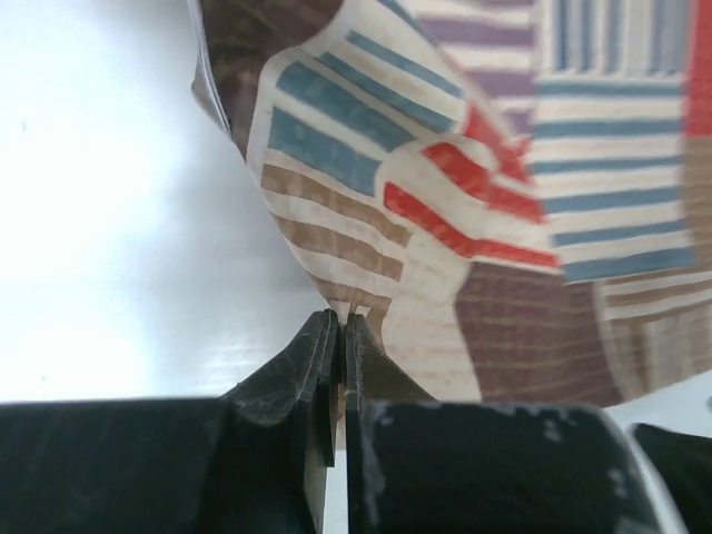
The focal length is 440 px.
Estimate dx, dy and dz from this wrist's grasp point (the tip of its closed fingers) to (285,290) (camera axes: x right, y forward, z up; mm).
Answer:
(-35, 102, 3)

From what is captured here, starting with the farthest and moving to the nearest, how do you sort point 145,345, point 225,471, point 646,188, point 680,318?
1. point 680,318
2. point 646,188
3. point 145,345
4. point 225,471

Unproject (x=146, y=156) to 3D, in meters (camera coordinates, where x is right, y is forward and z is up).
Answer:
(-0.104, 0.220, 0.056)

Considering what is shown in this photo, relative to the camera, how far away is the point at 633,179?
30.6 cm

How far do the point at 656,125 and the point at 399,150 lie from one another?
0.629ft

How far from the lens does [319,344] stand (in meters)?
0.110

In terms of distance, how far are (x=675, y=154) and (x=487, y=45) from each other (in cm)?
17.2

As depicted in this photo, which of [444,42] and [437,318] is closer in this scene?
[444,42]

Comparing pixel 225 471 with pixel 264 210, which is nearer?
pixel 225 471

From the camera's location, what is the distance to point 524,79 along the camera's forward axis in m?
0.261

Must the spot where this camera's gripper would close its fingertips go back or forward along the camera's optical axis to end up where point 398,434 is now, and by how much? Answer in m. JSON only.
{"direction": "back", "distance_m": 0.116}

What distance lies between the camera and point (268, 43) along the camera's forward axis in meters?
0.205

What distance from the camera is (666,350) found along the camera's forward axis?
0.351m

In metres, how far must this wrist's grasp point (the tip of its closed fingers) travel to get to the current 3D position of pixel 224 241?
0.114

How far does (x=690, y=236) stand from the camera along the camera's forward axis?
329mm

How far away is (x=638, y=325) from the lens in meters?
0.339

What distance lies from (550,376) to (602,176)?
0.478 ft

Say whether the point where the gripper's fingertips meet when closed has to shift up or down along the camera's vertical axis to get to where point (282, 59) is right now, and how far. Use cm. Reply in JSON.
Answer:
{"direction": "up", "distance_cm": 11.5}

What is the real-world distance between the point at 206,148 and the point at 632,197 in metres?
0.287

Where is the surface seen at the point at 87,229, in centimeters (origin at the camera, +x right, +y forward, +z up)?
(-13.2, 21.7, 1.9)

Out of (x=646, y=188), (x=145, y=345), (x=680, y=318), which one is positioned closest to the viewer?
(x=145, y=345)

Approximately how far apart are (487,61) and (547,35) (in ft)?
0.138

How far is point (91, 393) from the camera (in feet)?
0.755

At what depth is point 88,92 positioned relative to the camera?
0.208m

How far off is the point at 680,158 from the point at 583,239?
9.3 cm

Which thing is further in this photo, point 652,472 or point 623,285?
point 623,285

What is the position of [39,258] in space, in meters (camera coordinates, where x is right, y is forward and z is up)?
(-0.152, 0.212, 0.004)
